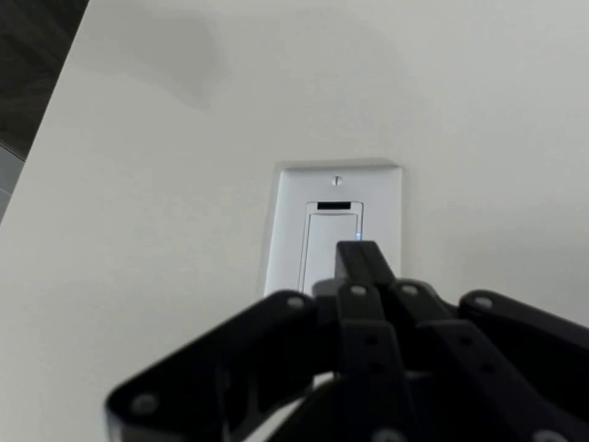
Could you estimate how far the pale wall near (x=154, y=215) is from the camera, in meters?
0.299
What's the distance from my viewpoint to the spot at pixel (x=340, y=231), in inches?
10.4
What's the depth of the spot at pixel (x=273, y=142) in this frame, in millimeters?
305
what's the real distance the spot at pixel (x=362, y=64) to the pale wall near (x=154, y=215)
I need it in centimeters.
17.8
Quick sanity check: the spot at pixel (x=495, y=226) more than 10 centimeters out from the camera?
Yes
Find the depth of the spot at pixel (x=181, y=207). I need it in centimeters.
29.7
